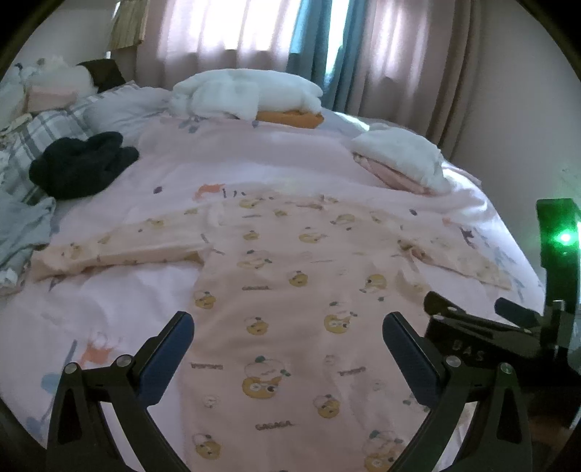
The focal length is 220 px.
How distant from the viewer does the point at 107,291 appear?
218mm

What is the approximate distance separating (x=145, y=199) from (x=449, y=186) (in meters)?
0.842

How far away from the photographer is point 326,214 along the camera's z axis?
41.5 cm

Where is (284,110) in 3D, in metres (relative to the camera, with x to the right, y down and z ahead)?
(-0.022, -0.462, 0.648)

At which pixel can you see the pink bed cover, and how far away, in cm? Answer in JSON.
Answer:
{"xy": [120, 297], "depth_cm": 21.9}

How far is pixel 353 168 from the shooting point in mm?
568

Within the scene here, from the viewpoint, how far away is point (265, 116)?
2.011ft

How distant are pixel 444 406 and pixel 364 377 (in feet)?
0.595

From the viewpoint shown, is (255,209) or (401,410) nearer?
(401,410)

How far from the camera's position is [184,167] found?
1.627 feet

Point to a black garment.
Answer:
(80, 167)

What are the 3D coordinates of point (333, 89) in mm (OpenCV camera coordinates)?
(243, -925, 1040)

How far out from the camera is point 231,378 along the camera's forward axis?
0.592ft

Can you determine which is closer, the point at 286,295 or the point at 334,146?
the point at 286,295

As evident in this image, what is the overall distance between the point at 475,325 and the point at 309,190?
419mm

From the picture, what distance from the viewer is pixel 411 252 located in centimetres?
36.5

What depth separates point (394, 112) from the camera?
1125mm

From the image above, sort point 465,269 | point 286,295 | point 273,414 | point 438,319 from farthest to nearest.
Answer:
point 465,269 → point 286,295 → point 273,414 → point 438,319

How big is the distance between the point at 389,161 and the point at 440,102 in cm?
116.8
